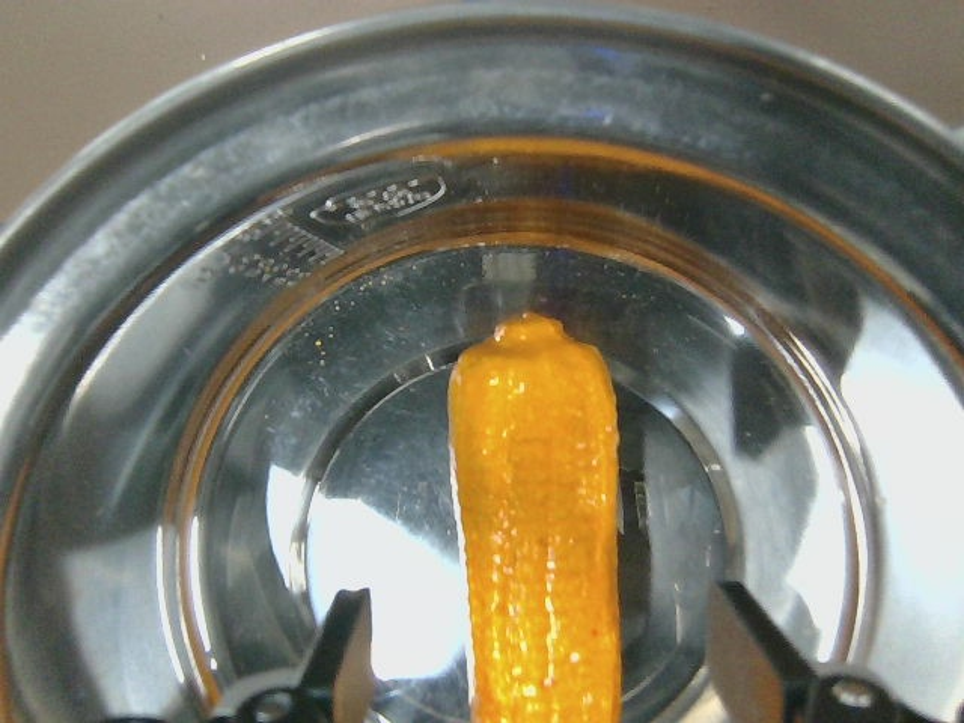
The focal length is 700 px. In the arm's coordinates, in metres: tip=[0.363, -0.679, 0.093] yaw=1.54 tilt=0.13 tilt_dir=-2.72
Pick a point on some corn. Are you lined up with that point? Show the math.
Corn: at (535, 514)
Going straight down, the gripper lands at: (537, 585)
Gap right in the image ~ -0.001 m
Gap up in the image ~ 0.019 m
Image right, in the arm's axes = (cos(yaw), sin(yaw)) = (cos(1.54), sin(1.54)) = (0.031, 1.000)
Image up, in the arm's axes = (-sin(yaw), cos(yaw)) = (-1.000, 0.031)
Move = gap right * image right + gap up * image up = -0.001 * (0.031, 1.000) + 0.019 * (-1.000, 0.031) = (-0.019, 0.000) m
New position = tip + move = (0.363, -0.679) + (-0.019, 0.000) = (0.344, -0.679) m
Distance to move = sqrt((-0.019)**2 + 0.000**2) = 0.019 m
Lined up (within 0.02 m)? 0.019 < 0.02, so yes
